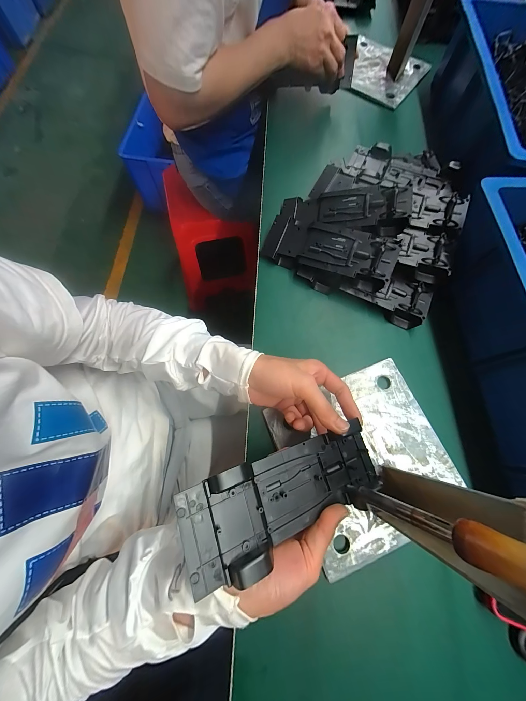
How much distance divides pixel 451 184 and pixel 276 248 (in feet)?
1.04

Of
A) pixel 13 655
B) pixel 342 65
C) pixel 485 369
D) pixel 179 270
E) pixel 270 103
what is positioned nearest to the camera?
pixel 13 655

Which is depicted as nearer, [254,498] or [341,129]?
[254,498]

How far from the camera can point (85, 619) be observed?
0.751 feet

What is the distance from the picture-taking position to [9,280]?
0.676 ft

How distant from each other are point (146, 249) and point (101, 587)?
162.7 centimetres

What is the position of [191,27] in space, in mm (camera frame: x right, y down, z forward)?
(-96, -437, 329)

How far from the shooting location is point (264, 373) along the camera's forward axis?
24.3cm

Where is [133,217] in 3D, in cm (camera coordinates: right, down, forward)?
(-73.2, -75.5, 137.4)

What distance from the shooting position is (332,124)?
1.642 ft

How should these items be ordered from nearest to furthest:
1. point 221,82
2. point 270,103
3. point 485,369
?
1. point 485,369
2. point 221,82
3. point 270,103

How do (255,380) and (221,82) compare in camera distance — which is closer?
(255,380)

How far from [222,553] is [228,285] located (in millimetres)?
1001

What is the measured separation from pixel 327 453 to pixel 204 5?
0.58 metres

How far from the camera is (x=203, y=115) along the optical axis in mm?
421

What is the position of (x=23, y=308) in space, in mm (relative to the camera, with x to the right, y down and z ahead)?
(-201, -36, 204)

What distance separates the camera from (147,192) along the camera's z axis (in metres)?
1.25

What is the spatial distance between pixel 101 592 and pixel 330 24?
837 millimetres

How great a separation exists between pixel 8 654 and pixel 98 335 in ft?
0.93

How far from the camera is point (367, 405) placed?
321mm

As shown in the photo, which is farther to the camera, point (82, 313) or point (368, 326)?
point (368, 326)

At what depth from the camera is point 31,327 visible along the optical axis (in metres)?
0.21

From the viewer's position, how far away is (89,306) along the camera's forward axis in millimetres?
286
